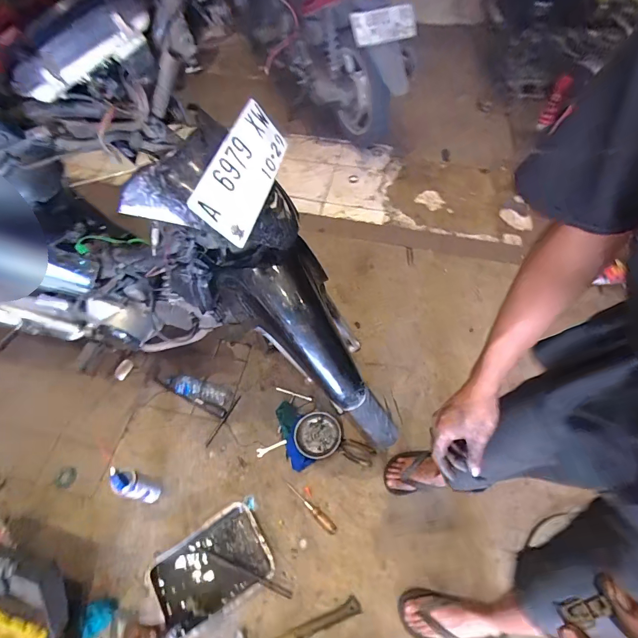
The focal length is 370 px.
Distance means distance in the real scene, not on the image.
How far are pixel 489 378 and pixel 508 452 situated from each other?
24.6cm

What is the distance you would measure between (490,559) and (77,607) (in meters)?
1.14

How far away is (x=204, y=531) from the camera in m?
1.04

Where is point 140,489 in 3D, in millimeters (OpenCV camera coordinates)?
(-493, 473, 1035)

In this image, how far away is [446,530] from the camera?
108.7 cm

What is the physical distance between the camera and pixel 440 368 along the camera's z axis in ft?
4.43

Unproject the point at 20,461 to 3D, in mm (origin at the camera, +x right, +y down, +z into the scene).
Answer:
(-1004, 478, 1257)

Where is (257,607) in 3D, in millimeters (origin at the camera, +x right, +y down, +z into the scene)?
(-160, 755, 980)

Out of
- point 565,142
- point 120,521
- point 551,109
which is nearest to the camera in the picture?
point 565,142

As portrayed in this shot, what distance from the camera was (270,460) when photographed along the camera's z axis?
118.2 centimetres

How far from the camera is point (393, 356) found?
1.38m

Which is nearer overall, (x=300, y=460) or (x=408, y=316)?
(x=300, y=460)

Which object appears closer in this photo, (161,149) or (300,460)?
(161,149)

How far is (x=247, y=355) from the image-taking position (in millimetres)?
1393

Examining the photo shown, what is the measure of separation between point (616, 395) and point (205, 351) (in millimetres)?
1276

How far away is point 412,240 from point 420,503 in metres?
1.07

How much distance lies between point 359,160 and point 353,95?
0.32 metres

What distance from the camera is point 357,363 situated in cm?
134.4

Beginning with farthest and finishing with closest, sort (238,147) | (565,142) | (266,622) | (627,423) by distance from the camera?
1. (266,622)
2. (238,147)
3. (627,423)
4. (565,142)

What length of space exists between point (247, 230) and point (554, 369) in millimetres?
486

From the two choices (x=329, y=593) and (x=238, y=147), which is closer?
(x=238, y=147)

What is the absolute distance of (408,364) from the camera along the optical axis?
53.66 inches

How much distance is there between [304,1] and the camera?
5.251ft
